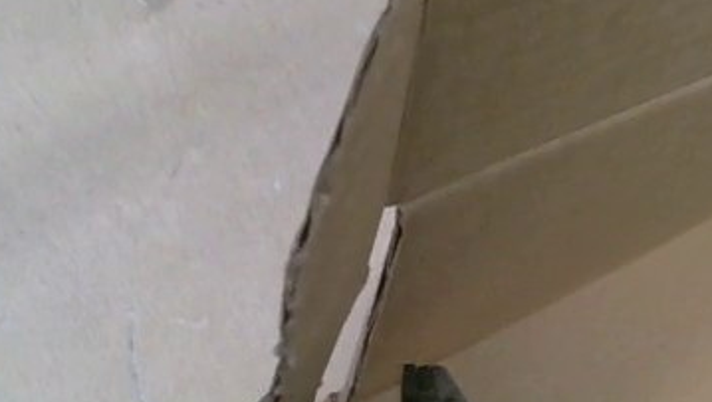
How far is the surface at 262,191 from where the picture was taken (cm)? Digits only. 25.3
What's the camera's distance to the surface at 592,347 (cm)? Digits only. 24.7
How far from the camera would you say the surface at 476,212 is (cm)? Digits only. 13.2
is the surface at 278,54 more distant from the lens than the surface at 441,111 yes
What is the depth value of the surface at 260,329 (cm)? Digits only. 24.0
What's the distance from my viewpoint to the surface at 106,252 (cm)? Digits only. 24.0
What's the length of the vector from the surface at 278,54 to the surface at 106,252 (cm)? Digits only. 8.0
